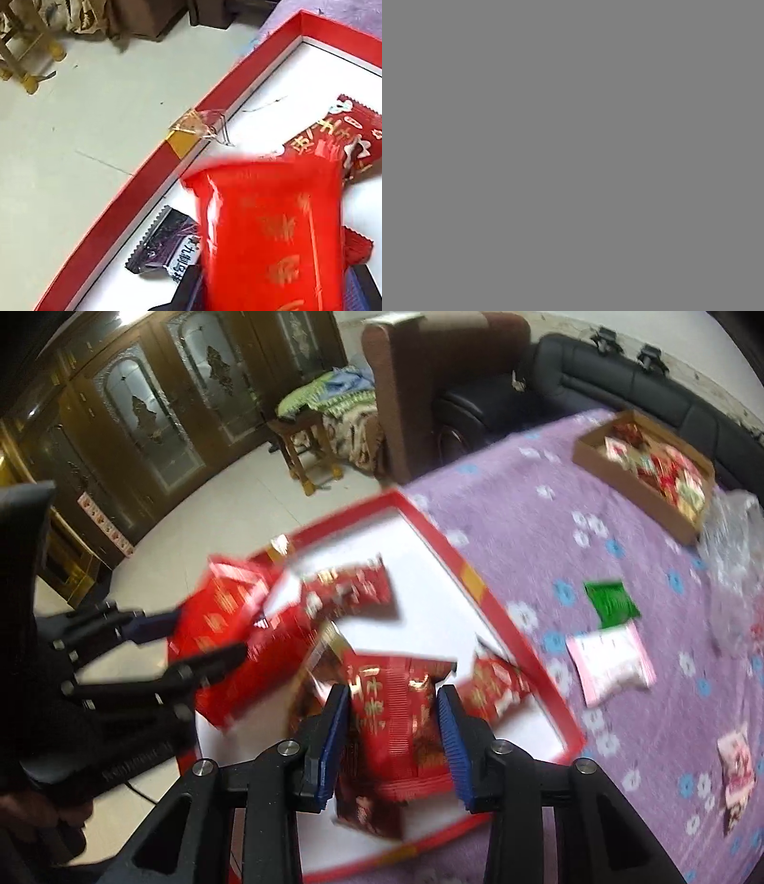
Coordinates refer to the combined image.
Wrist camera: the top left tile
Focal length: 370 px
[request] Based on this photo, what's the distance between the long red packet at x=278, y=293 and the spot at pixel x=36, y=188?
[reply] 1.363 metres
[request] The red-rimmed tray at x=229, y=98 farther than the long red packet at x=278, y=293 by?
[reply] 0.125 metres
[request] Say the depth of the spot at pixel x=284, y=199.
[reply] 0.112 metres
[request] the depth at the spot at pixel x=81, y=230?
[reply] 1.164 metres
[request] Of the spot at pixel x=220, y=245 and the spot at pixel x=2, y=270, which one is farther from the camera?
[reply] the spot at pixel x=2, y=270
[request] nearer the camera? the spot at pixel x=186, y=309 or the spot at pixel x=36, y=188
[reply] the spot at pixel x=186, y=309
